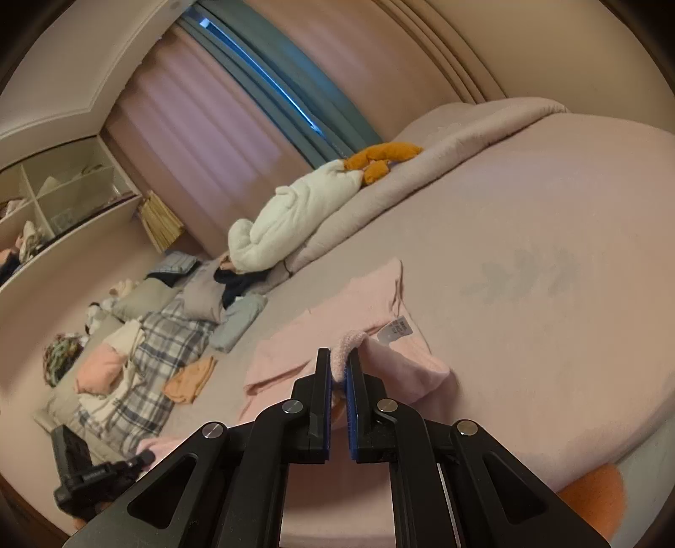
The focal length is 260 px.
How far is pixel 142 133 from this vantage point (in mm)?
1257

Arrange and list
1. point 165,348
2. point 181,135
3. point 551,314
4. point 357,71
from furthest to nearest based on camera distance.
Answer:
point 181,135 → point 357,71 → point 165,348 → point 551,314

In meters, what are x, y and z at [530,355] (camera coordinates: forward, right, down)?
(0.178, 0.172, 0.059)

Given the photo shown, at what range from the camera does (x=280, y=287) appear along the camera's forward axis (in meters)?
0.884

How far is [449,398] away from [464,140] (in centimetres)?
67.2

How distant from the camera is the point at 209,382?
67.5 centimetres

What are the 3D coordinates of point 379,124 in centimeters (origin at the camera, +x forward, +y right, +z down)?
(124.1, 24.3, -93.0)

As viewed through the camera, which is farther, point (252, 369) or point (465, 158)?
point (465, 158)

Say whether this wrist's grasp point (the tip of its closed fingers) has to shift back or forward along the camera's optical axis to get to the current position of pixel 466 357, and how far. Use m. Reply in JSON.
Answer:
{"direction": "forward", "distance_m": 0.102}

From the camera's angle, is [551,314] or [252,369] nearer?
[551,314]

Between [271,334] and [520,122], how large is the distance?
0.918 m

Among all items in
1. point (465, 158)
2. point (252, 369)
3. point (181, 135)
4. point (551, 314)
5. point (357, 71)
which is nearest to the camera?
point (551, 314)

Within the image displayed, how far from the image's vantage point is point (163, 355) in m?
0.830

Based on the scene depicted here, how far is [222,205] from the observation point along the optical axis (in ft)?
5.222

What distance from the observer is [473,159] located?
582mm

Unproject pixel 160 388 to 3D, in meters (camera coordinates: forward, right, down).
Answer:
(0.732, -0.636, 0.357)

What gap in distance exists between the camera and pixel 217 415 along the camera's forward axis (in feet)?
1.597

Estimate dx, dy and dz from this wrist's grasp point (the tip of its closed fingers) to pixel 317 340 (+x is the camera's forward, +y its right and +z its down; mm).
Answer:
(318, -35, 53)

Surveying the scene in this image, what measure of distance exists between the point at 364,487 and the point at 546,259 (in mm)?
311

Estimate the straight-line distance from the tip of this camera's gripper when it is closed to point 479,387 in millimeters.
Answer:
153

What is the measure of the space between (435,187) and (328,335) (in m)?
0.481

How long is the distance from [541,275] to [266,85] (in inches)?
62.75

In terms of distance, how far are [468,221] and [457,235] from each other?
40 millimetres

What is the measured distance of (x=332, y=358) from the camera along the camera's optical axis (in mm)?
113

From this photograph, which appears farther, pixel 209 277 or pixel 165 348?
pixel 209 277

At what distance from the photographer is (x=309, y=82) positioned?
1.120 m

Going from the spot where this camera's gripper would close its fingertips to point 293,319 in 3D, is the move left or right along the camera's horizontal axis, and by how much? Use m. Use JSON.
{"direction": "left", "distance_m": 0.098}
